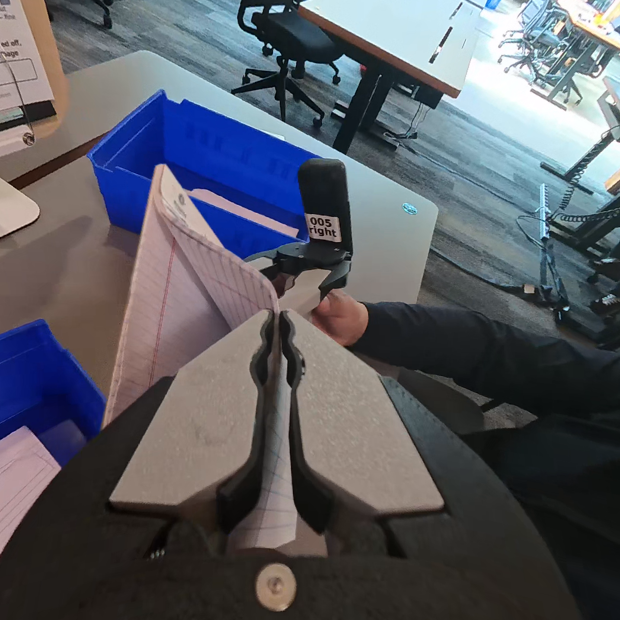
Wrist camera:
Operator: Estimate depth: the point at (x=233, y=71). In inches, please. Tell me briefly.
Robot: Seen from the camera, the point at (x=233, y=71) lies at a depth of 107.1in.
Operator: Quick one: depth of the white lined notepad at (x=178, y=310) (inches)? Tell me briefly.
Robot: From the lens, the white lined notepad at (x=178, y=310) is about 5.7in away.
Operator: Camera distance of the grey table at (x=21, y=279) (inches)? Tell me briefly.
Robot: The range from the camera to the grey table at (x=21, y=279) is 15.0in.
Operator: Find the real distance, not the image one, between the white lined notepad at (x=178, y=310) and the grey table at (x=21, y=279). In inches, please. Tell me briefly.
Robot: The white lined notepad at (x=178, y=310) and the grey table at (x=21, y=279) are 14.6in apart.
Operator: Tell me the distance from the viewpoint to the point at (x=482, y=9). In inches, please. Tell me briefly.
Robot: In camera coordinates, the point at (x=482, y=9) has a depth of 122.8in.
